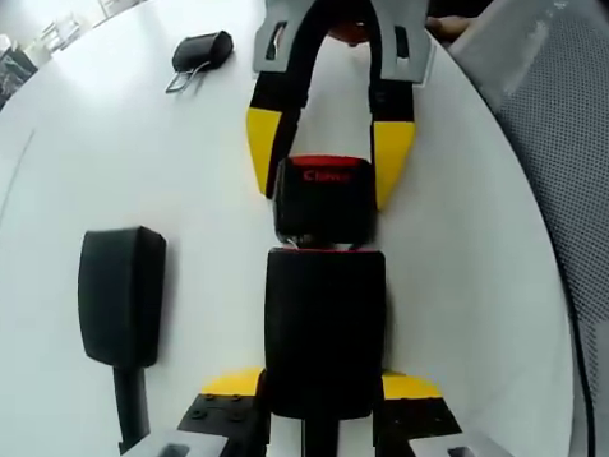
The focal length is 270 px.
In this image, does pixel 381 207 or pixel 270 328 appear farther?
pixel 381 207

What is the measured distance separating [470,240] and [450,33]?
0.898ft

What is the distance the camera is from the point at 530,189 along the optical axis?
0.490 ft

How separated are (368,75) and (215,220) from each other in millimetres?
161

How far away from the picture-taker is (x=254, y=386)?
8.5 cm

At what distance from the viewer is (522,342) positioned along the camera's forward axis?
11.2 centimetres

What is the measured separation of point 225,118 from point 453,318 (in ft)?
0.635

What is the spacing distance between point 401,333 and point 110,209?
200mm

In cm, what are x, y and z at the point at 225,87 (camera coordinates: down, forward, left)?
(-11.4, 19.1, 6.4)

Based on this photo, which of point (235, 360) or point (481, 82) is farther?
point (481, 82)

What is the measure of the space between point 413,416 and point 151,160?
0.207 metres

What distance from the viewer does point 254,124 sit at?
13.8 centimetres

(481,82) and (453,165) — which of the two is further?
(481,82)

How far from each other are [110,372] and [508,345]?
23.9cm

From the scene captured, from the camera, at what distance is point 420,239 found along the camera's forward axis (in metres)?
0.139

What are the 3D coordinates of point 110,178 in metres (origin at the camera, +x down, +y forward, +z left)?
(-0.040, 0.166, 0.148)

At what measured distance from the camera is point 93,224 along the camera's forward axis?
0.152 meters

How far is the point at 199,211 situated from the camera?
151 mm

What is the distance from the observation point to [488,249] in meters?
0.135

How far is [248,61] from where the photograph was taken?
0.667 ft

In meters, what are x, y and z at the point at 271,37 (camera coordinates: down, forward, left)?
(-0.109, 0.126, 0.020)
